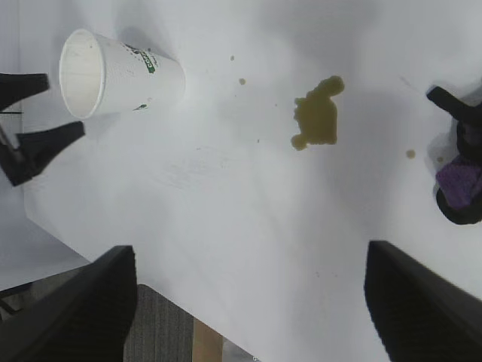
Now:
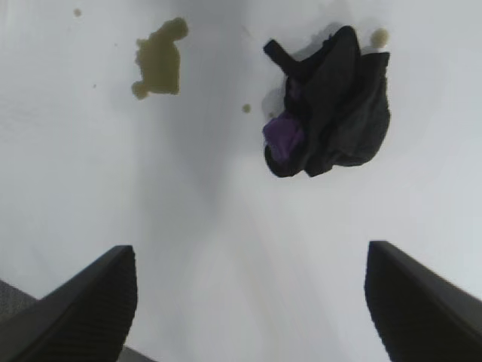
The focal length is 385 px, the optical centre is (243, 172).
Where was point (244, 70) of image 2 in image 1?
[406, 117]
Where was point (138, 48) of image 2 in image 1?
[296, 106]
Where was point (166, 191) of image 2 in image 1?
[326, 236]
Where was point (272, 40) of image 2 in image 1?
[436, 87]
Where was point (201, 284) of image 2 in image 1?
[368, 331]
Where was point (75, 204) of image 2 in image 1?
[242, 247]
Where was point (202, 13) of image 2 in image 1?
[359, 68]
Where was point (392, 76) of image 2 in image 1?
out of view
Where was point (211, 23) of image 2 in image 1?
[368, 77]
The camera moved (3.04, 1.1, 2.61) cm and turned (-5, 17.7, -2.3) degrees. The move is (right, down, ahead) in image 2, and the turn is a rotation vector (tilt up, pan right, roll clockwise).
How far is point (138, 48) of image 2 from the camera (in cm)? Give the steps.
In image 1: (296, 106)
Lens distortion: small
With the camera's turn undone = (296, 106) rotated by (5, -17.7, 2.3) degrees = (179, 70)
Parallax in x = 179 - 138 = 41 px
Pixels from centre = 179 - 243 = -64 px
Depth = (focal length * move right - pixels from centre * move ahead) / parallax = (385 * 3.04 - (-64) * 2.61) / 41 = (1170.4 - (-167.04)) / 41 = 1337.44 / 41 = 32.6 cm
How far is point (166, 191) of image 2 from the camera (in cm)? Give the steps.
In image 1: (326, 236)
Lens distortion: small
With the camera's turn undone = (326, 236) rotated by (5, -17.7, 2.3) degrees = (204, 202)
Parallax in x = 204 - 166 = 38 px
Pixels from centre = 204 - 243 = -39 px
Depth = (focal length * move right - pixels from centre * move ahead) / parallax = (385 * 3.04 - (-39) * 2.61) / 38 = (1170.4 - (-101.79)) / 38 = 1272.19 / 38 = 33.5 cm
